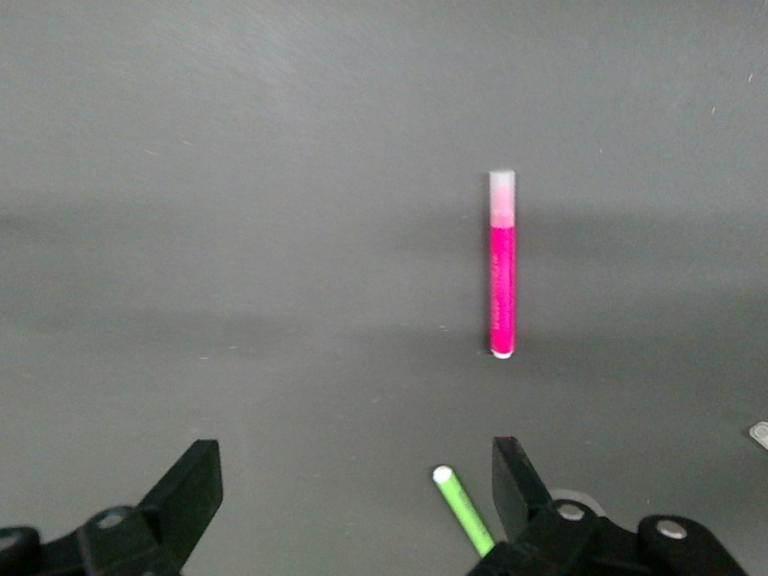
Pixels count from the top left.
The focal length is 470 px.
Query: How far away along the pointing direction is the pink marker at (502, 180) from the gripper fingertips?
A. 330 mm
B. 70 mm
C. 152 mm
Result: C. 152 mm
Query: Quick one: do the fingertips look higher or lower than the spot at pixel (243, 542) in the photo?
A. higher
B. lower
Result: A. higher
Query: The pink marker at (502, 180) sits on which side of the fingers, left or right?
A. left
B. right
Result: B. right
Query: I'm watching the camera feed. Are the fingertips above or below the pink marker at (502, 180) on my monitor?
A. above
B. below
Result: B. below
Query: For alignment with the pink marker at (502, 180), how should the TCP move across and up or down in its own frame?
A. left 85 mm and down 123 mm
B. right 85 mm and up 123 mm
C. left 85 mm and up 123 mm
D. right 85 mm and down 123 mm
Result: B. right 85 mm and up 123 mm
